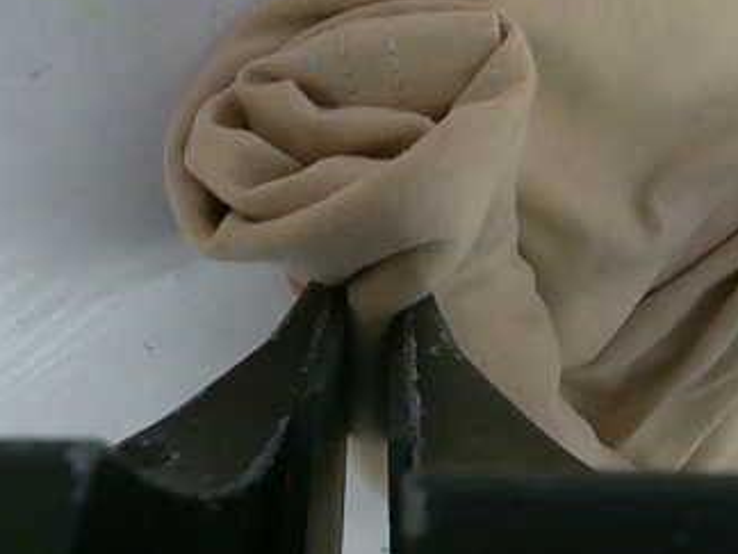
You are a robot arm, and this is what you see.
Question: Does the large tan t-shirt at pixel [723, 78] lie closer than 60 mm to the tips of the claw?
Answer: nope

